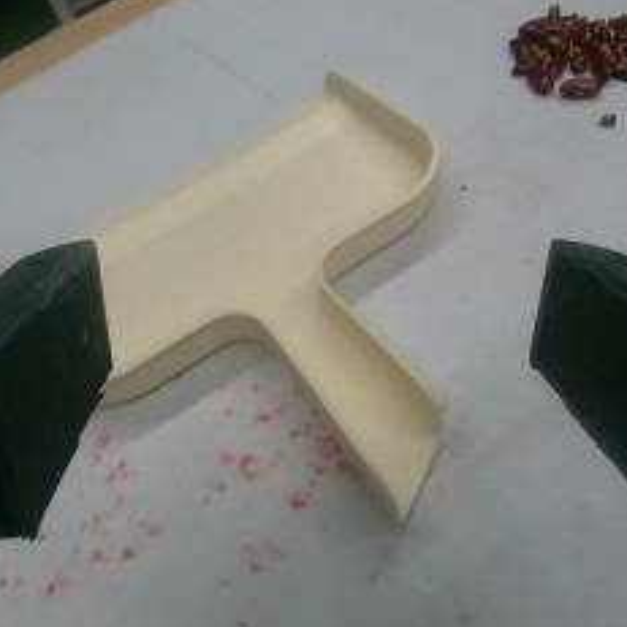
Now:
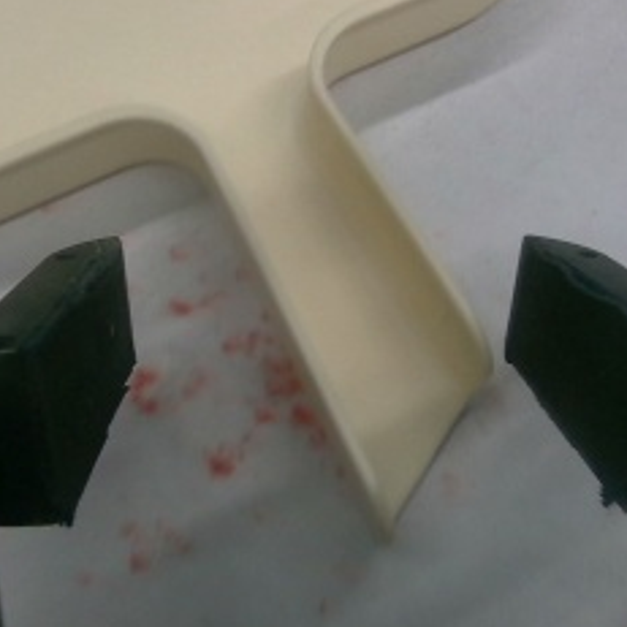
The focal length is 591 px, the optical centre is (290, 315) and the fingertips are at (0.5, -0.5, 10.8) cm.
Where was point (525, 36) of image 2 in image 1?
[445, 231]
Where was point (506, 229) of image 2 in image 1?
[451, 337]
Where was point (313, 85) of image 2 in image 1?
[320, 282]
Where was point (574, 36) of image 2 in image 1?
[474, 225]
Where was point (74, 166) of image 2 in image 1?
[194, 349]
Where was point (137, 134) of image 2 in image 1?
[227, 324]
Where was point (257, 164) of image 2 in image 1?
[297, 328]
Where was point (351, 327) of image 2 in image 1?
[366, 409]
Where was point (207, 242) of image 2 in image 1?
[274, 379]
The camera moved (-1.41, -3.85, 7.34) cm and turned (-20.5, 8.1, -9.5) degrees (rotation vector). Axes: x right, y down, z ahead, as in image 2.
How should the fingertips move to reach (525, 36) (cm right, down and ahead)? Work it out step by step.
Match in image 1: (445, 231)
Lens distortion: small
With the camera's turn undone = (445, 231) rotated by (20.5, -8.1, 9.5) degrees = (402, 24)
Parallax in x = 402 - 525 = -123 px
Pixels from centre = 402 - 290 = 112 px
Depth = (focal length * move right - pixels from centre * move ahead) / parallax = (591 * (-1.41) - 112 * 7.34) / (-123) = (-833.31 - 822.08) / (-123) = -1655.39 / (-123) = 13.5 cm
Right of the camera = (x - centre x) * depth / focal length = (525 - 290) * 13.5 / 591 = 5.4 cm
Down from the camera = (y - centre y) * depth / focal length = (36 - 315) * 13.5 / 591 = -6.4 cm
From the fingertips = (right, down, depth) - fingertips = (5.4, -6.4, 13.5) - (0.5, -0.5, 10.8) = (4.9, -5.9, 2.7) cm
Would the fingertips close on that exact spot? no
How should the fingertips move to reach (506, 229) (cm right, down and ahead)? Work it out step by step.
Match in image 1: (451, 337)
Lens distortion: small
With the camera's turn undone = (451, 337) rotated by (20.5, -8.1, 9.5) degrees = (381, 142)
Parallax in x = 381 - 506 = -125 px
Pixels from centre = 381 - 290 = 91 px
Depth = (focal length * move right - pixels from centre * move ahead) / parallax = (591 * (-1.41) - 91 * 7.34) / (-125) = (-833.31 - 667.94) / (-125) = -1501.25 / (-125) = 12.0 cm
Right of the camera = (x - centre x) * depth / focal length = (506 - 290) * 12.0 / 591 = 4.4 cm
Down from the camera = (y - centre y) * depth / focal length = (229 - 315) * 12.0 / 591 = -1.7 cm
From the fingertips = (right, down, depth) - fingertips = (4.4, -1.7, 12.0) - (0.5, -0.5, 10.8) = (3.9, -1.2, 1.2) cm
Would the fingertips close on that exact spot? no
